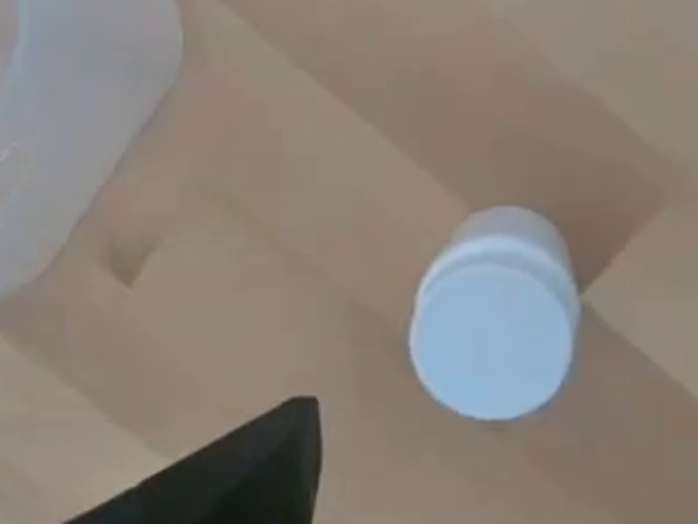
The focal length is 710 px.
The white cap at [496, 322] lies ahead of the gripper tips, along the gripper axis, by 4.7 cm.
